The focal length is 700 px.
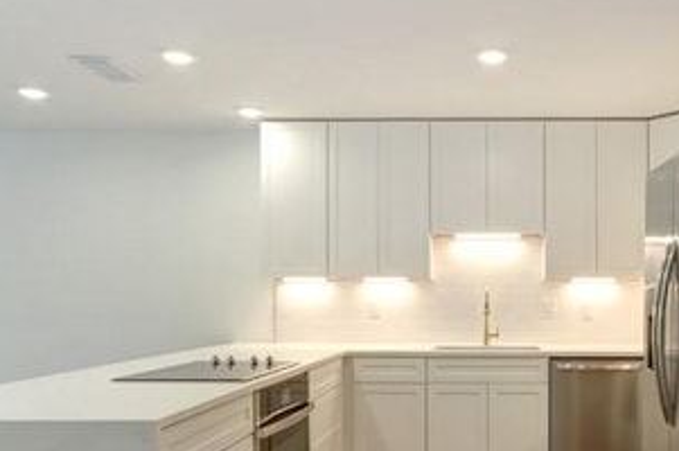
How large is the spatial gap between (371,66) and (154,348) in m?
2.95

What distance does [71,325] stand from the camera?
5.79 m

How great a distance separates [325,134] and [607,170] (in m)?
1.99

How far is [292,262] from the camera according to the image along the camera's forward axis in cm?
510

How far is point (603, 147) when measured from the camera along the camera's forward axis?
15.4 feet

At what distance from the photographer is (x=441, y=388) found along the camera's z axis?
14.6 feet

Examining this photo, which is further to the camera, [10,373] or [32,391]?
[10,373]

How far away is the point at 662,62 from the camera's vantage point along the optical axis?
11.6ft

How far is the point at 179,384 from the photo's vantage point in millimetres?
2789

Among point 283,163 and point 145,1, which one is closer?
point 145,1

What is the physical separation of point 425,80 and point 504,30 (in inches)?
34.1

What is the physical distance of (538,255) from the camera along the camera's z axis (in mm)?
4993

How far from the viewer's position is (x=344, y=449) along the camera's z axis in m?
4.51

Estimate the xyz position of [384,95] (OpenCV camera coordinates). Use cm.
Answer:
(31, -78, 449)

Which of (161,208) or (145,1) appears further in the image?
(161,208)

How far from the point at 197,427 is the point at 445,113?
3.11m

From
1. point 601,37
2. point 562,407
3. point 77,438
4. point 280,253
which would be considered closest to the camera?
point 77,438

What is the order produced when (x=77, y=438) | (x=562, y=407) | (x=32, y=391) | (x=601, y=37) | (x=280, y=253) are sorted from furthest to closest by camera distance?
(x=280, y=253)
(x=562, y=407)
(x=601, y=37)
(x=32, y=391)
(x=77, y=438)

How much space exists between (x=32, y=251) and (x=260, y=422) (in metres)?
3.57

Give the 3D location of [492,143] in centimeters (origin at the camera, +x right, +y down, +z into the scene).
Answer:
(108, -57, 485)

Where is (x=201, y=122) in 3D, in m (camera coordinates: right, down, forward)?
(-0.92, -0.70, 5.44)

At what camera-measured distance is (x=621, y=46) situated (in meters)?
3.37

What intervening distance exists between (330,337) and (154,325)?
1.37m
